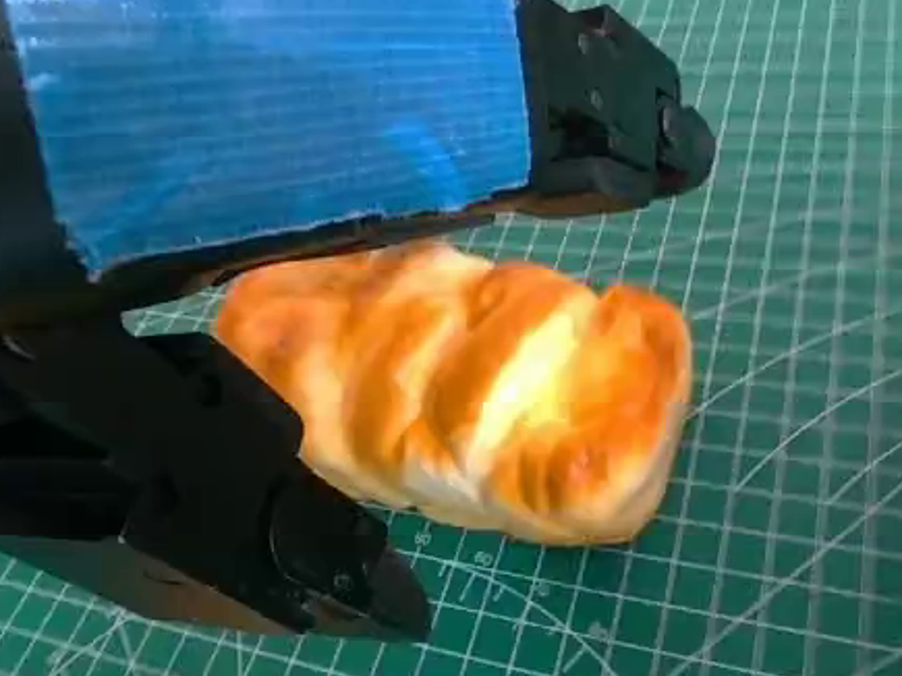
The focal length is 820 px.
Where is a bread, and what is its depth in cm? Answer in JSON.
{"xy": [475, 392], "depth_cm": 15.5}
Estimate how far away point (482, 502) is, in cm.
16.1
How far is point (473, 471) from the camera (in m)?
0.157
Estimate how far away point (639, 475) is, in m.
0.151
